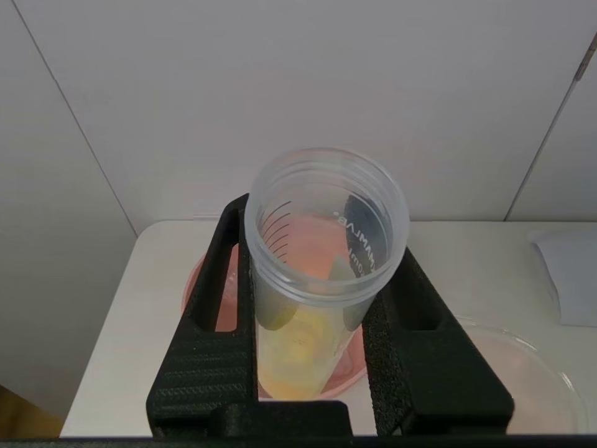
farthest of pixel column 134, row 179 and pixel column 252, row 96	pixel column 134, row 179
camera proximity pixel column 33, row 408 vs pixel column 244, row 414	pixel column 244, row 414
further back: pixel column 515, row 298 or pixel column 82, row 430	pixel column 515, row 298
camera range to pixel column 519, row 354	33.3 cm
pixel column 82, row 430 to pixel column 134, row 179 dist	22.5 cm
